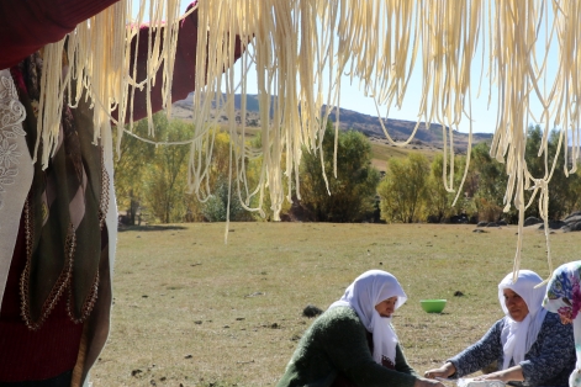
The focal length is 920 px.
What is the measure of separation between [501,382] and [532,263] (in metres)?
10.3

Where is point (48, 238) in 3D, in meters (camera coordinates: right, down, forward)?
(-0.47, 0.09, 1.82)

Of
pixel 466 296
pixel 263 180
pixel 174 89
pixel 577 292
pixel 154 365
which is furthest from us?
pixel 466 296

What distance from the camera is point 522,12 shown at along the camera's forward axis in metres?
1.62

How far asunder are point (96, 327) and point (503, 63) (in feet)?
3.28

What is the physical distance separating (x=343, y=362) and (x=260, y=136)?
129 inches

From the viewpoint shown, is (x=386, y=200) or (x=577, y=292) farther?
(x=386, y=200)

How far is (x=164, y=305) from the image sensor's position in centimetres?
1147

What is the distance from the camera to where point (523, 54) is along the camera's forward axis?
1619 millimetres

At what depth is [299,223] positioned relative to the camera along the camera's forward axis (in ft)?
82.6

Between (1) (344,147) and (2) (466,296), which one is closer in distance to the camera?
(2) (466,296)

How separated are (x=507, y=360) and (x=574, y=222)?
17.5 m

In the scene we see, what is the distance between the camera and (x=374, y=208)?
29.3m

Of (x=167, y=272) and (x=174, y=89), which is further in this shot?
(x=167, y=272)

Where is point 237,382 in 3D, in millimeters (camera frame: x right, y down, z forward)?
(-394, 1415, 6870)

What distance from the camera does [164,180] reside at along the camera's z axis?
3016cm

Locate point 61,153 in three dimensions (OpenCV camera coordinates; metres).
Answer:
(-0.46, -0.08, 1.88)

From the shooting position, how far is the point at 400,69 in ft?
5.65

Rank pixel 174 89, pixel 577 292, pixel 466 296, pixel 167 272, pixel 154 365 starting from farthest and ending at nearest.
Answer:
pixel 167 272 → pixel 466 296 → pixel 154 365 → pixel 577 292 → pixel 174 89

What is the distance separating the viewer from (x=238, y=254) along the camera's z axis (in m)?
17.3

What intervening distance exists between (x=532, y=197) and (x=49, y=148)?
0.89 metres

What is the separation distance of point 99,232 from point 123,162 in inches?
1042

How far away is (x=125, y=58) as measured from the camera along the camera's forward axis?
1697 millimetres
